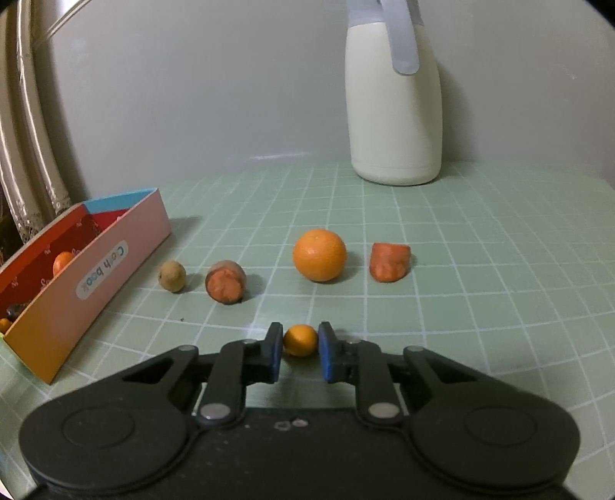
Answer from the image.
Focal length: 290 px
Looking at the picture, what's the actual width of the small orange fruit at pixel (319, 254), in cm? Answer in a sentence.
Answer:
The small orange fruit at pixel (319, 254) is roughly 3.8 centimetres across.
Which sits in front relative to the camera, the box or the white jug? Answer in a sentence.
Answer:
Of the box and the white jug, the shallower in depth is the box.
